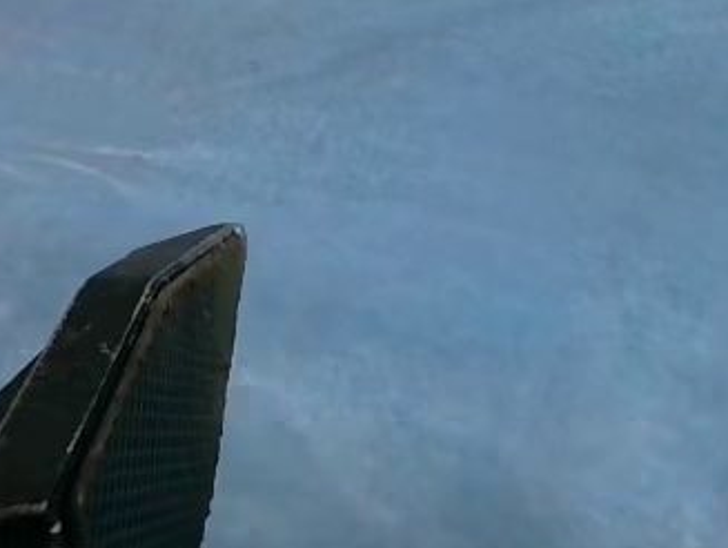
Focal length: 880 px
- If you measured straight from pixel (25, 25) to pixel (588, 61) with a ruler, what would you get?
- Best guess: 197mm.
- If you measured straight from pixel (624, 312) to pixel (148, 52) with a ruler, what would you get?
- Best guess: 171mm.
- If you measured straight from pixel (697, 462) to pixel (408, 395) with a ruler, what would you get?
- Best guess: 53mm.
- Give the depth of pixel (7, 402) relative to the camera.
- Somewhere near 71mm.
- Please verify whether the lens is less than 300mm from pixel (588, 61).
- yes
